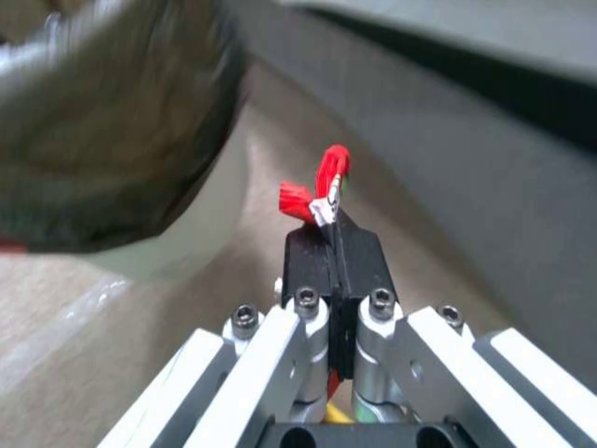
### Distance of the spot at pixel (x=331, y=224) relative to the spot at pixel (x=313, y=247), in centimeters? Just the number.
1.1

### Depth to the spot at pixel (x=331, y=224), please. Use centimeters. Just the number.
12.7

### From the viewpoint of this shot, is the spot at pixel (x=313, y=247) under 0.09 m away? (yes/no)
no

